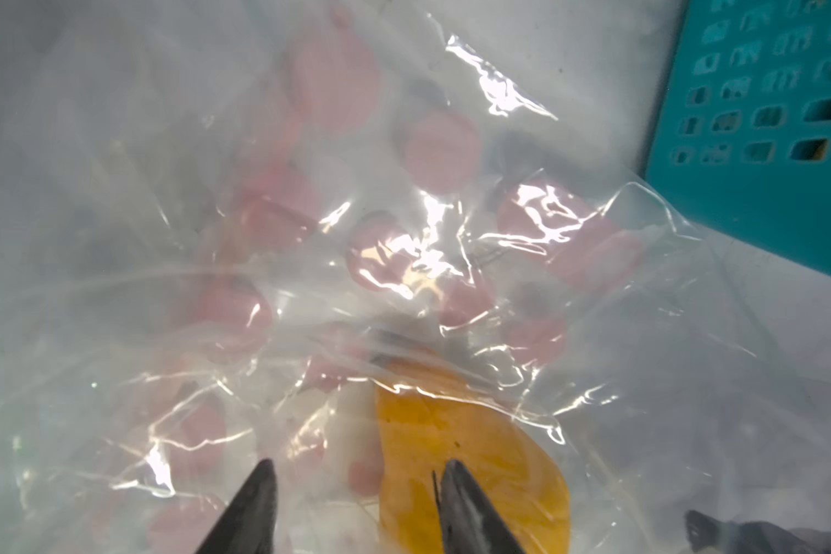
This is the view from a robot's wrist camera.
- how much sideways and how much vertical for the gripper to target the teal basket near (775, 160)
In m, please. Round it.
= right by 0.13, up by 0.06
- How much reach is still needed along the approach axis to get level with the teal basket near (775, 160), in m? Round it.
= 0.06
